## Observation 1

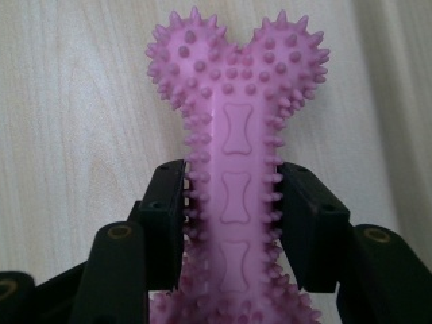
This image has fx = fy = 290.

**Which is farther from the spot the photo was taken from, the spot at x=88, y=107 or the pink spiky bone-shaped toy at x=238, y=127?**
The more distant is the spot at x=88, y=107.

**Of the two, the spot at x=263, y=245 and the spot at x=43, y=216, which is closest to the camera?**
The spot at x=263, y=245, I think.

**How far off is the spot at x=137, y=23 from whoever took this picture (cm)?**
Around 12.4cm.

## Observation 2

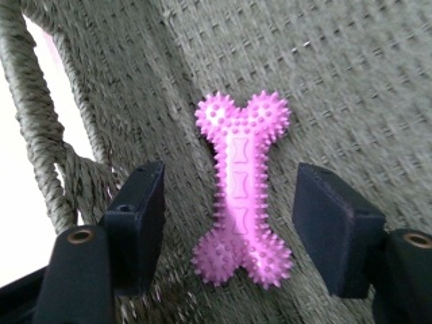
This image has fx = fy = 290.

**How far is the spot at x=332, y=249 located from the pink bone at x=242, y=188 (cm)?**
Close to 9.4cm.

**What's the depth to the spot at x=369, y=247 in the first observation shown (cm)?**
About 6.2cm.

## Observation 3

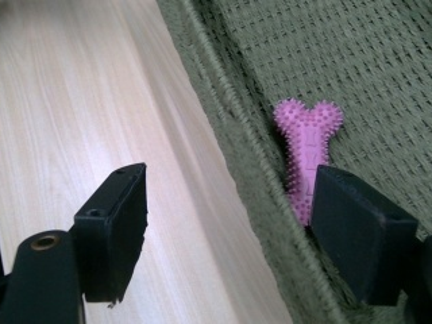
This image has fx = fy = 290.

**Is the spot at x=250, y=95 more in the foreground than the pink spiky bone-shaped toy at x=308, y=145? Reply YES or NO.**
NO

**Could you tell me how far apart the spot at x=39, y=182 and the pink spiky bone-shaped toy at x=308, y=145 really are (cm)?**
I get 25.7cm.

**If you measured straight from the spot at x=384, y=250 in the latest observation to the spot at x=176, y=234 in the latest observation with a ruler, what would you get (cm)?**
Around 20.9cm.

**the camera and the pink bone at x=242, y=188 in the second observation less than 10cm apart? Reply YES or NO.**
NO

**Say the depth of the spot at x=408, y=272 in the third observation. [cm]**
Looks like 7.3cm.

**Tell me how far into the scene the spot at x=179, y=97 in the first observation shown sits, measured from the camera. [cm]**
The spot at x=179, y=97 in the first observation shown sits about 8.0cm away.

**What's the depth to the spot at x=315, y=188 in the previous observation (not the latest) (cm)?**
That's 9.1cm.

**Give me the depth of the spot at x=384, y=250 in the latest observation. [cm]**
It's about 7.1cm away.

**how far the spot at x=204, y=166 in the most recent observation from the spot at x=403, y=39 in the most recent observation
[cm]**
23.7cm

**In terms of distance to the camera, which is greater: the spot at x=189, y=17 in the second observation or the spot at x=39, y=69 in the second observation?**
the spot at x=189, y=17 in the second observation

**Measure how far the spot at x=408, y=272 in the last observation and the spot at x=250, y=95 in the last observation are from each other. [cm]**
Somewhere around 24.2cm.

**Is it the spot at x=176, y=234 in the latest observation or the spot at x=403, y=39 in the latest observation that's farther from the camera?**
The spot at x=403, y=39 in the latest observation is further.

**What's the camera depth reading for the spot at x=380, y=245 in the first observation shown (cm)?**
6.3cm from the camera.

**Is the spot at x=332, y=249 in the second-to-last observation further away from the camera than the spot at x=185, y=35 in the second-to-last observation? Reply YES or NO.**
NO

